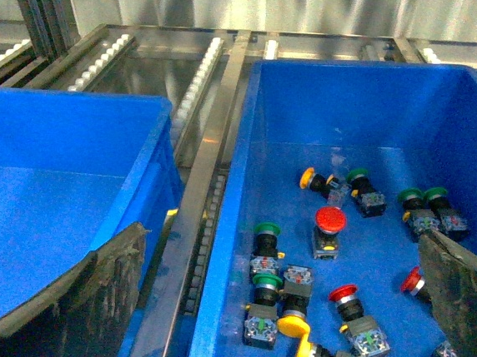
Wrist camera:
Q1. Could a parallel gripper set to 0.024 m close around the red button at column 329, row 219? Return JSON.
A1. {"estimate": false}

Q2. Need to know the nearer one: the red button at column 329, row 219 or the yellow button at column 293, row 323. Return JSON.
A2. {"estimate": "yellow button"}

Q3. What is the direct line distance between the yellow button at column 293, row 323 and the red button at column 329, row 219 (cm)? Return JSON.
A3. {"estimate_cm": 14.4}

